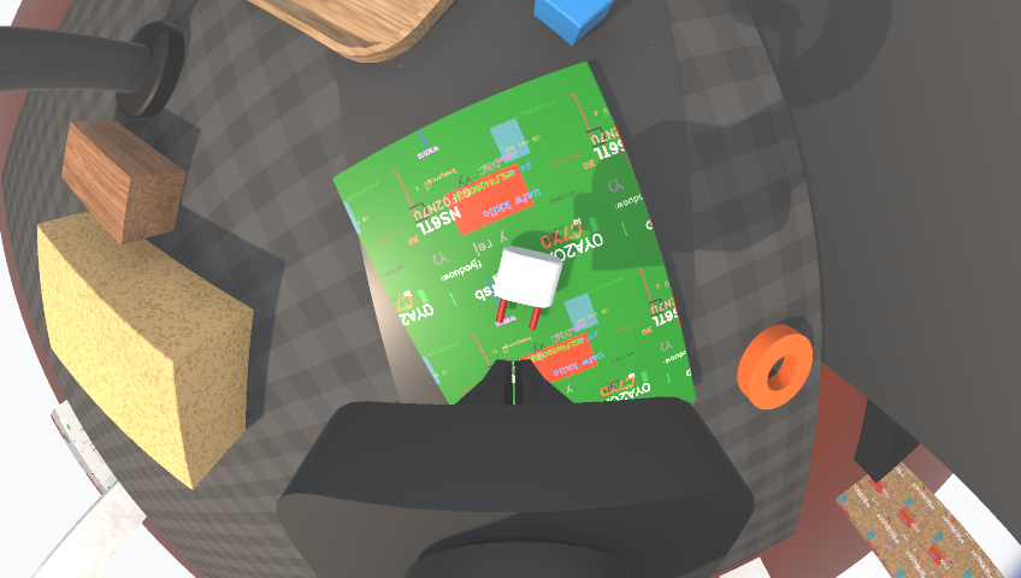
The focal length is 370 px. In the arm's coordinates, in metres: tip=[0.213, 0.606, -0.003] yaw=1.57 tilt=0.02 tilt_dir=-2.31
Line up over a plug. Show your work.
Plug: at (526, 281)
Going straight down, the gripper lands at: (514, 309)
Offset right in the picture ~ 0.007 m
Offset up in the picture ~ 0.023 m
Picture right, in the arm's axes = (cos(yaw), sin(yaw)) = (cos(1.57), sin(1.57)) = (0.001, 1.000)
Picture up, in the arm's axes = (-sin(yaw), cos(yaw)) = (-1.000, 0.001)
Move = offset right * picture right + offset up * picture up = 0.007 * (0.001, 1.000) + 0.023 * (-1.000, 0.001) = (-0.023, 0.007) m
New position = tip + move = (0.213, 0.606) + (-0.023, 0.007) = (0.190, 0.613) m
Distance to move = sqrt((-0.023)**2 + 0.007**2) = 0.024 m
Lined up before moving (within 0.02 m)? 0.024 >= 0.02, so no
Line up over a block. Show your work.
Block: at (129, 182)
Going straight down, the gripper lands at: (514, 309)
Offset right in the picture ~ -0.262 m
Offset up in the picture ~ 0.107 m
Picture right, in the arm's axes = (cos(yaw), sin(yaw)) = (cos(1.57), sin(1.57)) = (0.001, 1.000)
Picture up, in the arm's axes = (-sin(yaw), cos(yaw)) = (-1.000, 0.001)
Move = offset right * picture right + offset up * picture up = -0.262 * (0.001, 1.000) + 0.107 * (-1.000, 0.001) = (-0.107, -0.262) m
New position = tip + move = (0.213, 0.606) + (-0.107, -0.262) = (0.106, 0.344) m
Distance to move = sqrt((-0.107)**2 + (-0.262)**2) = 0.283 m
Lined up before moving (within 0.02 m)? 0.283 >= 0.02, so no
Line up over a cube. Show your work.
Cube: at (572, 16)
Going straight down, the gripper lands at: (514, 309)
Offset right in the picture ~ 0.034 m
Offset up in the picture ~ 0.163 m
Picture right, in the arm's axes = (cos(yaw), sin(yaw)) = (cos(1.57), sin(1.57)) = (0.001, 1.000)
Picture up, in the arm's axes = (-sin(yaw), cos(yaw)) = (-1.000, 0.001)
Move = offset right * picture right + offset up * picture up = 0.034 * (0.001, 1.000) + 0.163 * (-1.000, 0.001) = (-0.163, 0.034) m
New position = tip + move = (0.213, 0.606) + (-0.163, 0.034) = (0.050, 0.640) m
Distance to move = sqrt((-0.163)**2 + 0.034**2) = 0.167 m
Lined up before moving (within 0.02 m)? 0.167 >= 0.02, so no
